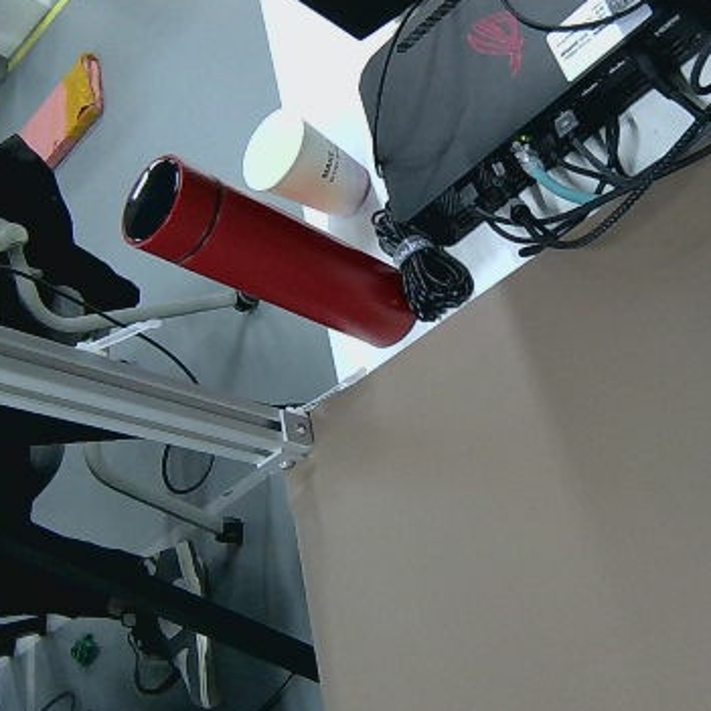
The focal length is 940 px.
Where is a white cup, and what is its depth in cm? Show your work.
Location: (306, 165)
Edges: (248, 142), (369, 183)
Size in the image = sqrt((369 - 248)**2 + (183 - 142)**2) = 128 px
Physical size ~ 10.7 cm
Depth = focal length * physical size / size in the image = 940 * 10.7 / 128 = 78.6 cm
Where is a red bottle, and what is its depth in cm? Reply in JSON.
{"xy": [272, 254], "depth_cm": 65.0}
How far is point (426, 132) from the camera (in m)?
0.730
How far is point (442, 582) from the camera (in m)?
0.562
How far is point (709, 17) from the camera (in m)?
0.622
